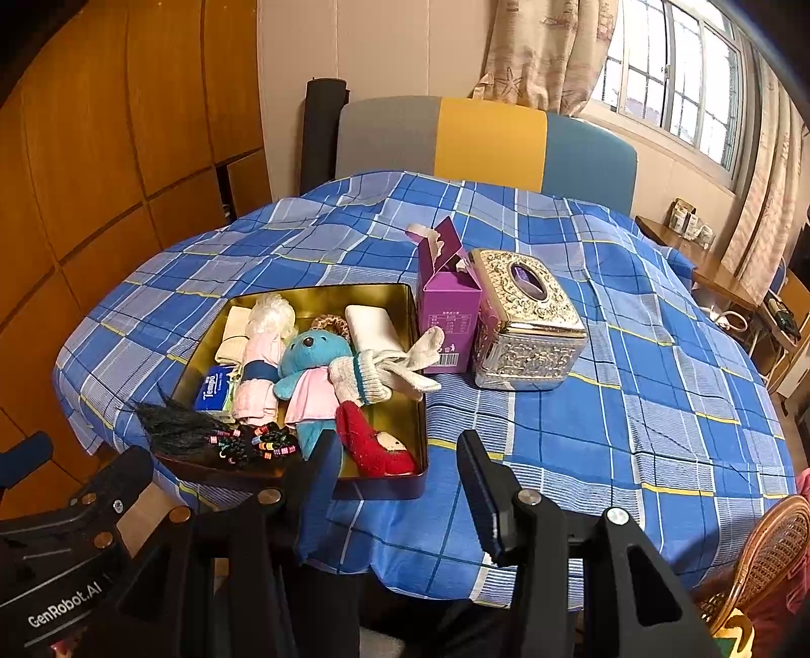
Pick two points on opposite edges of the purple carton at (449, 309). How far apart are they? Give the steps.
Real size ≈ 17.6 cm
Edge pixels: (440, 222), (457, 372)
Size in pixels = √((457 − 440)² + (372 − 222)²) = 151 px
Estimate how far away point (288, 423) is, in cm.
29.8
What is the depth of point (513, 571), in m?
0.210
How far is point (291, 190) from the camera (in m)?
1.385
